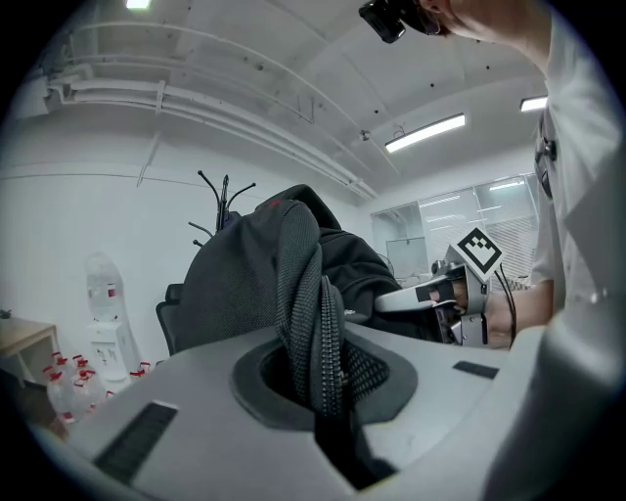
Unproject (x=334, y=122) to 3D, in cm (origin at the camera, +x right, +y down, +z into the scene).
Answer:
(32.7, -227.7, 218.8)

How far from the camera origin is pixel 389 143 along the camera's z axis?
5.725 feet

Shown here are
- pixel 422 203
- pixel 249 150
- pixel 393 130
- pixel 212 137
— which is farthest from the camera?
pixel 422 203

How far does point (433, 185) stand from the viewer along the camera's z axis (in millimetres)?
2286

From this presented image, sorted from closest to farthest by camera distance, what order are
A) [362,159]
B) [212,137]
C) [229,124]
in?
[229,124] → [212,137] → [362,159]

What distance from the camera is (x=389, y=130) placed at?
6.864ft

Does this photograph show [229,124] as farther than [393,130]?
No

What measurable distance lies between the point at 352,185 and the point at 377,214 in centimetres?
103.8

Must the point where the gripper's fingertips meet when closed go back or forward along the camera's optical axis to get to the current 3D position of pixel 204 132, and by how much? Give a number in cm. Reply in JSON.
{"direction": "forward", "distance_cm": 119.6}

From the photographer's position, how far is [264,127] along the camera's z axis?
4.206 feet

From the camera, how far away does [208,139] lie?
1.348 meters

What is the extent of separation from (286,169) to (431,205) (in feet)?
9.021

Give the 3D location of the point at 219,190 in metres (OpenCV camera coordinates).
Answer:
(-1.087, -0.656, 1.431)

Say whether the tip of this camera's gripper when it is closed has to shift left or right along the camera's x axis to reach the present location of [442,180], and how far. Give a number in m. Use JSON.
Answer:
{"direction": "right", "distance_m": 2.412}

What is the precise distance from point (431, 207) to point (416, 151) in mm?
1270

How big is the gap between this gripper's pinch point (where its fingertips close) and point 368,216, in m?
3.494

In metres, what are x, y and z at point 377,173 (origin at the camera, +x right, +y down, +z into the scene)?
(1.437, -1.757, 3.110)

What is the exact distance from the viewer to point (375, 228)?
331.4 centimetres

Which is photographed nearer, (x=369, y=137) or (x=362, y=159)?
(x=369, y=137)

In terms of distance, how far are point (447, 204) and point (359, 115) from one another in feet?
7.459

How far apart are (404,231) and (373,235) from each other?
719 mm

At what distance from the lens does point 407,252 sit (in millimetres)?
2961

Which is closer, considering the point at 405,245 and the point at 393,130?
the point at 393,130

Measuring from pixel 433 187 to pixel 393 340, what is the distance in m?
3.389

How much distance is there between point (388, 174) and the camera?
2921 millimetres

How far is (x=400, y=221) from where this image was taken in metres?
3.056

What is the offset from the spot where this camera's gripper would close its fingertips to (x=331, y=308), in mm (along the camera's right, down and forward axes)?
(0, -20, -32)
